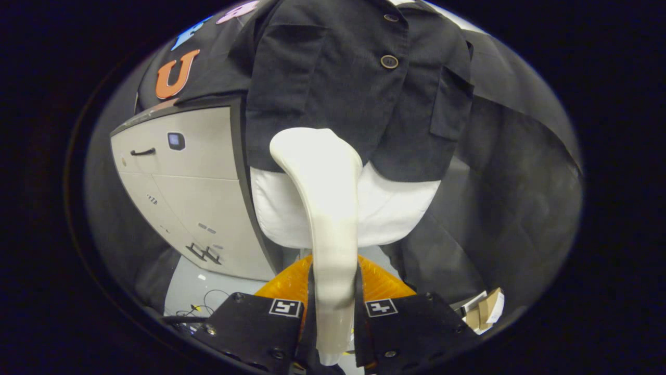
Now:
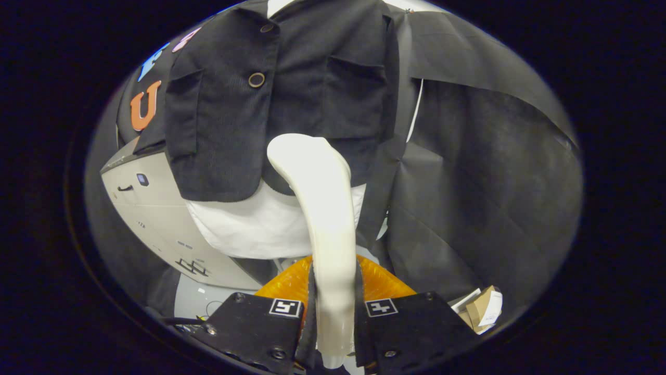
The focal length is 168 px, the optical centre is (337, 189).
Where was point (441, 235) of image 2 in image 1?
[458, 239]
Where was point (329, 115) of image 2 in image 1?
[436, 114]
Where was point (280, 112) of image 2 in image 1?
[402, 99]
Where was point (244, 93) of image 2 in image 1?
[375, 69]
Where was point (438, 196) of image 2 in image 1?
[461, 202]
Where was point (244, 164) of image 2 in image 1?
[360, 139]
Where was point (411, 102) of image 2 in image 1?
hidden
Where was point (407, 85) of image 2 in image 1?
hidden
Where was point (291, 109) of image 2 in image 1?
[413, 100]
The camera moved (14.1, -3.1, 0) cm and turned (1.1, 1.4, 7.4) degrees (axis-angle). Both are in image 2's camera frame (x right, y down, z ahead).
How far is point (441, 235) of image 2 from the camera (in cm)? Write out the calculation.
Same point in image 1: (458, 239)
Lens distortion: too large to triangulate
Estimated depth ≈ 70.3 cm
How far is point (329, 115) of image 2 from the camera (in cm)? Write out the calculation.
Same point in image 1: (436, 114)
Lens distortion: too large to triangulate
Estimated depth ≈ 20.3 cm
